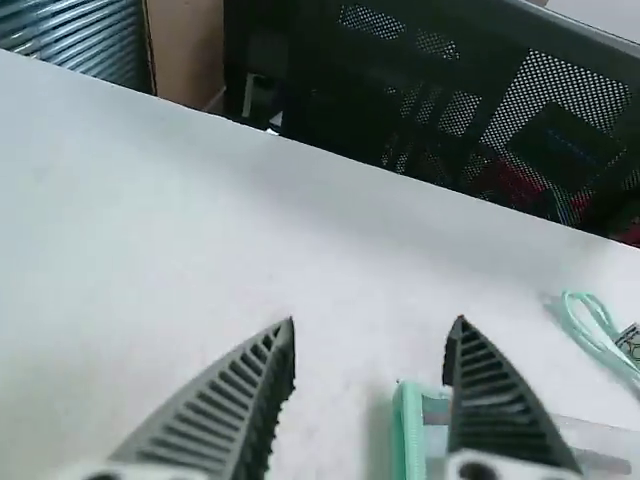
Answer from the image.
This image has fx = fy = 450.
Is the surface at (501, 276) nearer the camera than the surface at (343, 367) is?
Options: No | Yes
No
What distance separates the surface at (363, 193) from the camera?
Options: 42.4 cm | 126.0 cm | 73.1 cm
42.4 cm
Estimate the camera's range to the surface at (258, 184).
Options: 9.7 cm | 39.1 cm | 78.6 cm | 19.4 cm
39.1 cm
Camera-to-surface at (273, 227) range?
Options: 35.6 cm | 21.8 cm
35.6 cm
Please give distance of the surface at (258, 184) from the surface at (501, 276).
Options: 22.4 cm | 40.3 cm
22.4 cm
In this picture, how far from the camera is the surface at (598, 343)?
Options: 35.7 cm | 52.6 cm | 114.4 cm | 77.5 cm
35.7 cm
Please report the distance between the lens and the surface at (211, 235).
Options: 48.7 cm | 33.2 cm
33.2 cm
